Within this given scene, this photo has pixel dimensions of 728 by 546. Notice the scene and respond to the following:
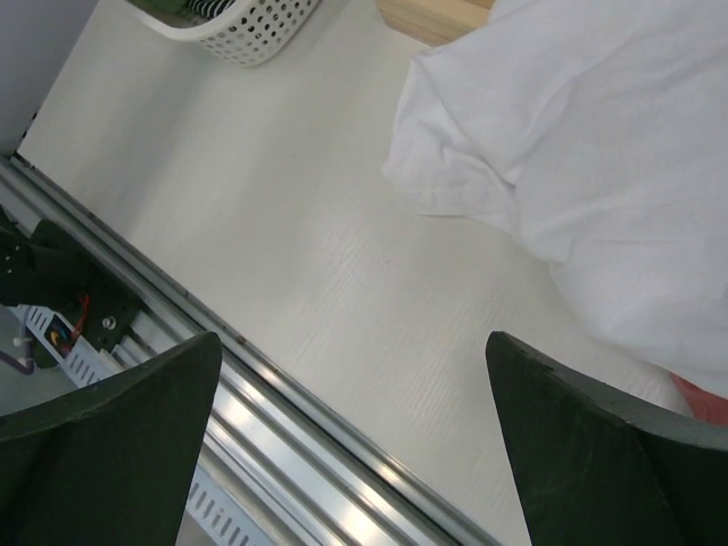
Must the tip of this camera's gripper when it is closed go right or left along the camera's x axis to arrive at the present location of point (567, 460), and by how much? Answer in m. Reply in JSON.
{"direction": "right", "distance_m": 0.046}

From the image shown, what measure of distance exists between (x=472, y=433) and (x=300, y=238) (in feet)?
0.71

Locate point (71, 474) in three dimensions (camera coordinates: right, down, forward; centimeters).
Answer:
(-4.7, 3.2, 7.1)

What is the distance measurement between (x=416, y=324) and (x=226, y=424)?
0.20 metres

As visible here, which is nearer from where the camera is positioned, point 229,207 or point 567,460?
point 567,460

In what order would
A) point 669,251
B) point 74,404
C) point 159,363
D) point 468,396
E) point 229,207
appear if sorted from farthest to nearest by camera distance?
point 229,207
point 468,396
point 669,251
point 159,363
point 74,404

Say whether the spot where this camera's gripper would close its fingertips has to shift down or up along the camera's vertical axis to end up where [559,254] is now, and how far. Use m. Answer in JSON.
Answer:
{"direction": "up", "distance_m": 0.033}

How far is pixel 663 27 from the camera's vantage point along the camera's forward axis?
0.24m

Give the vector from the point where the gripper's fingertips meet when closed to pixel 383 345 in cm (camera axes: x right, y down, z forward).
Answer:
(2.0, 3.5, 20.8)

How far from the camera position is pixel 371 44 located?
40.8cm

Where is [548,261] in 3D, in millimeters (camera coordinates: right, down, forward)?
(107, -9, 256)

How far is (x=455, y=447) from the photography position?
0.33m

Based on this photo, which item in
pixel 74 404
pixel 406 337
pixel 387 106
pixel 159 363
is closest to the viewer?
pixel 74 404

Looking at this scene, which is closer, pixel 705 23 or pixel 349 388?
pixel 705 23

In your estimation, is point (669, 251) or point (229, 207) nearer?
point (669, 251)

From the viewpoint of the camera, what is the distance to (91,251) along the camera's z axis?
495mm

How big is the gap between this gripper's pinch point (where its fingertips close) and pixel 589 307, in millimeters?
151

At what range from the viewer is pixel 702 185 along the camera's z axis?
20.7cm

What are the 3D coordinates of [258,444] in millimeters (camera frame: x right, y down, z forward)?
(-91, 145, 384)

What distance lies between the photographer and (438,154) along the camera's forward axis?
0.33 meters

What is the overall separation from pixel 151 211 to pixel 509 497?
0.43 metres

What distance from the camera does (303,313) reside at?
0.39 metres

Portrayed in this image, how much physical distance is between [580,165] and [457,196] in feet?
0.35

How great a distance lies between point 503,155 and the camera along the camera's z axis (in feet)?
0.93

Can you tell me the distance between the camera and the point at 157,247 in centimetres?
46.5

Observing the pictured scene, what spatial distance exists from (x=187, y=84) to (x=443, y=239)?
34.5 centimetres

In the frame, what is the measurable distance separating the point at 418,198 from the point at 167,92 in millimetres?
337
